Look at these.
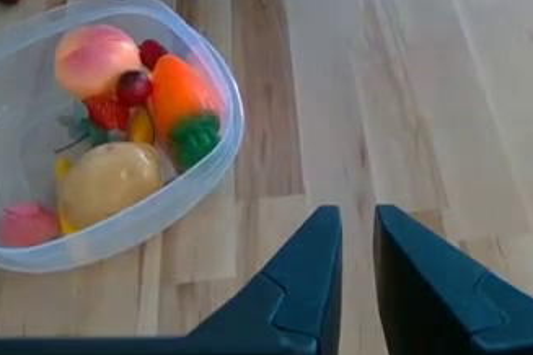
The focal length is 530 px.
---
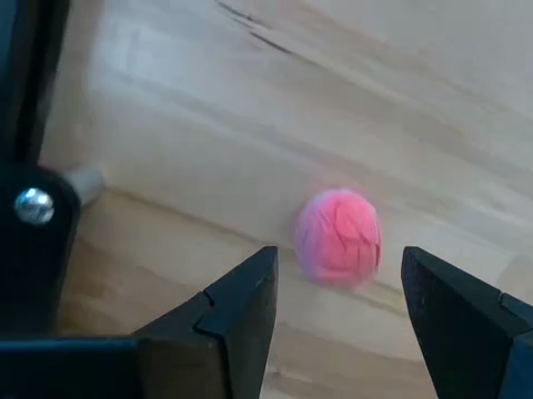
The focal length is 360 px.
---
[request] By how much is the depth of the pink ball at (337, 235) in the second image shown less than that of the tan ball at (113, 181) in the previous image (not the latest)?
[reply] 179 mm
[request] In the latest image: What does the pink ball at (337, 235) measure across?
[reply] Roughly 27 mm
